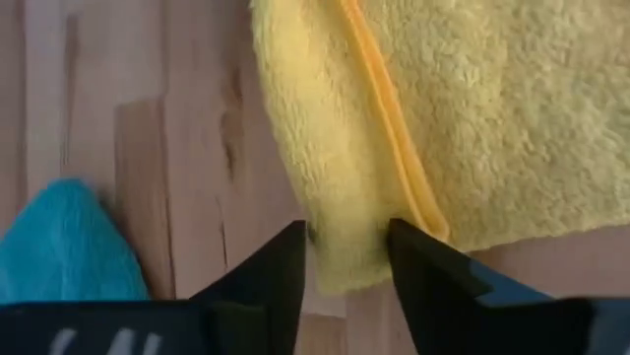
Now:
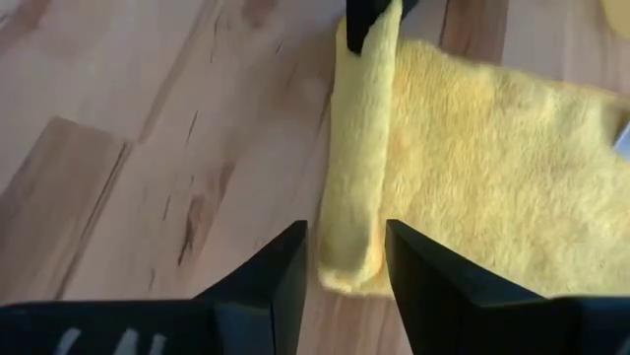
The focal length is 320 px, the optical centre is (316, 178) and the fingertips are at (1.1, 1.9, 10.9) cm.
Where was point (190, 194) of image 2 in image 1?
[217, 117]
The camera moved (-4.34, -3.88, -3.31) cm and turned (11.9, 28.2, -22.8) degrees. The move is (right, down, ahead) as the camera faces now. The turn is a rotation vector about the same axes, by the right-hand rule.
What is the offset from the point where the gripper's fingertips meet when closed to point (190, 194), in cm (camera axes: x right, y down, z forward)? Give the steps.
Match in image 1: (217, 117)
Lens distortion: small
Corrected for the turn = (217, 117) rotated by (-11.9, -28.2, 22.8) degrees = (38, 95)
Shift in x = 38 − 190 = -152 px
Pixels from centre = 38 − 316 = -278 px
Depth = (focal length × move right − pixels from centre × move ahead) ÷ shift = (320 × (-4.34) − (-278) × (-3.31)) ÷ (-152) = (-1388.8 − 920.18) ÷ (-152) = -2308.98 ÷ (-152) = 15.2 cm
Right of the camera = (x − centre x) × depth ÷ focal length = (190 − 316) × 15.2 ÷ 320 = -6.0 cm
Down from the camera = (y − centre y) × depth ÷ focal length = (194 − 178) × 15.2 ÷ 320 = 0.8 cm
From the fingertips = (right, down, depth) − fingertips = (-6.0, 0.8, 15.2) − (1.1, 1.9, 10.9) = (-7.1, -1.1, 4.3) cm
If I closed now, would that point be between the fingertips? no
